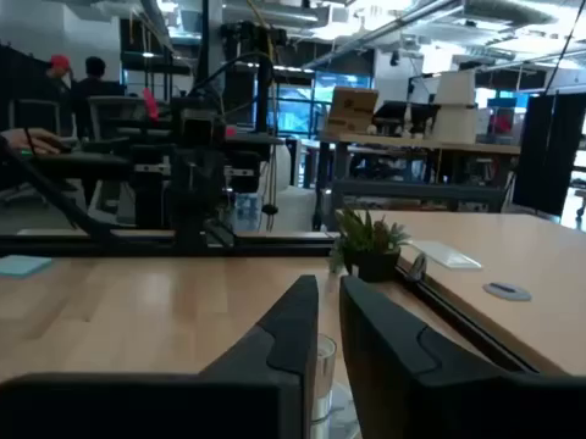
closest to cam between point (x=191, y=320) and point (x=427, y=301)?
point (x=191, y=320)

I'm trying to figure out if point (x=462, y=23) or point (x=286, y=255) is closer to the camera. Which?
point (x=286, y=255)

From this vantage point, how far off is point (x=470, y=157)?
around 2.85 meters

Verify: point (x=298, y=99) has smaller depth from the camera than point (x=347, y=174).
no

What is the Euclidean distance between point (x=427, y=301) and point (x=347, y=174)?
around 2.16 meters

